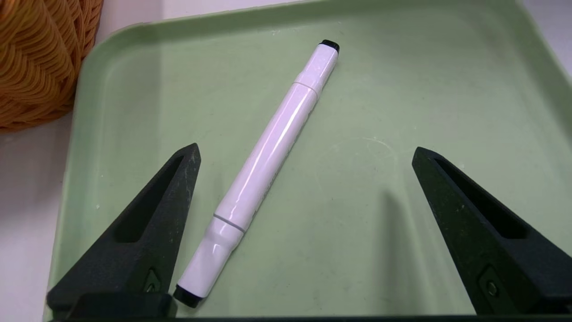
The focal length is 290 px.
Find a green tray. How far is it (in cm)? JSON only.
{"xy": [447, 83], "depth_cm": 16.8}
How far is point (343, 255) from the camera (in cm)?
13.5
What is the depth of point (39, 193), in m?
0.15
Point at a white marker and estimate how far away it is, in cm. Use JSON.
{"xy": [237, 208], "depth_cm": 12.9}
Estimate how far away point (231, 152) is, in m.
0.16
